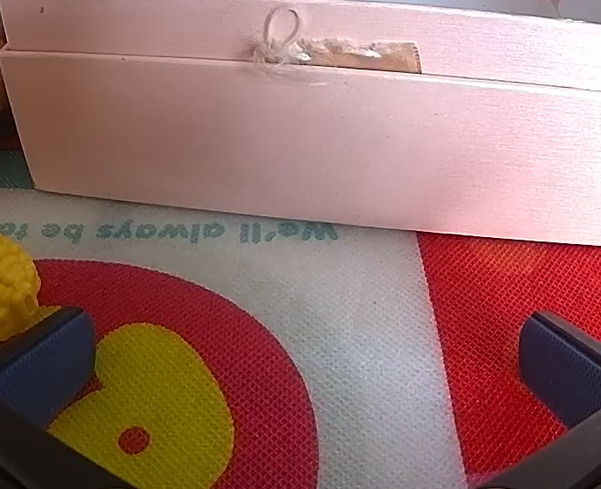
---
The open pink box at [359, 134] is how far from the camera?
around 16.5 cm
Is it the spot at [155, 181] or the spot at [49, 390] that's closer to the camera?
the spot at [49, 390]
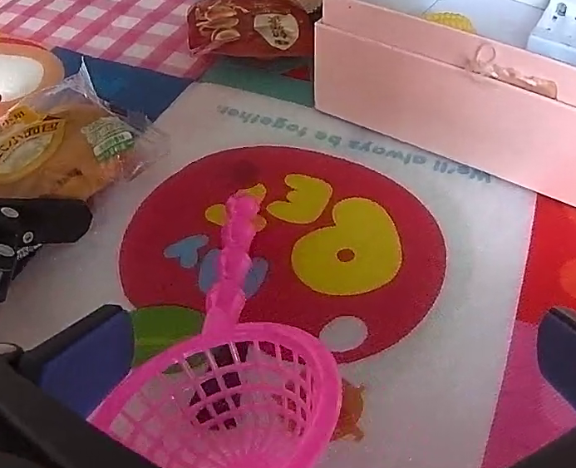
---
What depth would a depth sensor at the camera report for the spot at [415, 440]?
around 19.4 cm
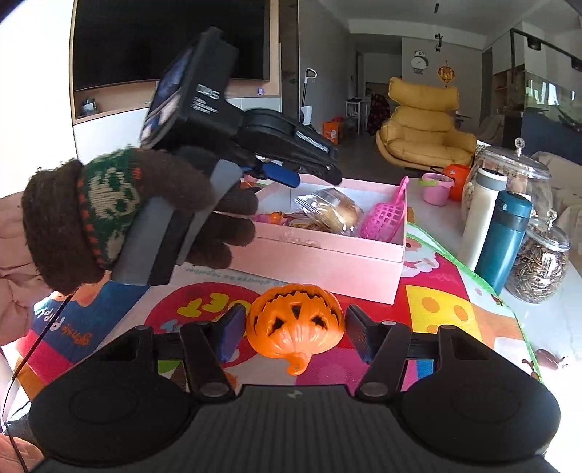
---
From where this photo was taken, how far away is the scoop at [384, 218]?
around 29.5 cm
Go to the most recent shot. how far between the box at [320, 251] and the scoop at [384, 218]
around 9.1 cm
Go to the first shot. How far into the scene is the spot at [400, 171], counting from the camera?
around 17.1 cm
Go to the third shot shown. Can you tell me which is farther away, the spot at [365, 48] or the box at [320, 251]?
the spot at [365, 48]
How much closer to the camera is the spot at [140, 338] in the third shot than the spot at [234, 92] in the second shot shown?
25.8 cm
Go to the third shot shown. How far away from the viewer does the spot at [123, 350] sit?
around 6.9 cm
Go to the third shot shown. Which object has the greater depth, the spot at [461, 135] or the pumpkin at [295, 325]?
the spot at [461, 135]
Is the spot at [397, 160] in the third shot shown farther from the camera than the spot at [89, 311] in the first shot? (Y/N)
Y
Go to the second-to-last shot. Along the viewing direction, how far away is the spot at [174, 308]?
around 23.4 cm
